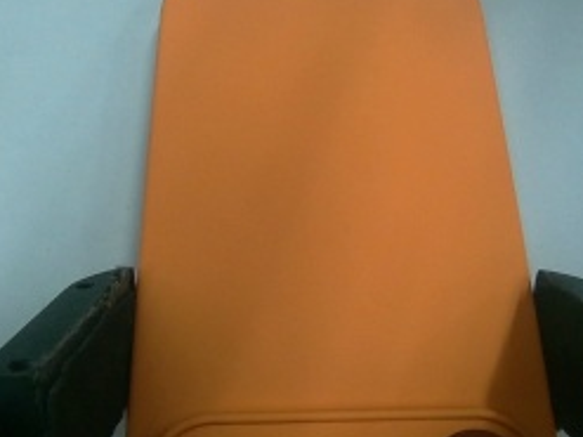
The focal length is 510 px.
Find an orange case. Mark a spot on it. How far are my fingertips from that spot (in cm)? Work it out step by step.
Where the fingertips would meet: at (331, 301), depth ≈ 11.4 cm
Orange case: at (338, 331), depth ≈ 8.3 cm
Forward = object depth - fingertip depth = 8.3 - 11.4 = -3.1 cm
Right of the fingertips ≈ -0.1 cm
Down from the fingertips ≈ 0.3 cm
Distance = sqrt(forward^2 + right^2 + down^2) = sqrt((-3.1)^2 + (-0.1)^2 + 0.3^2) = 3.1 cm
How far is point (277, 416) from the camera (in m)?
0.077
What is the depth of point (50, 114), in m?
0.125
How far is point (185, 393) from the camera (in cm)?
7.9
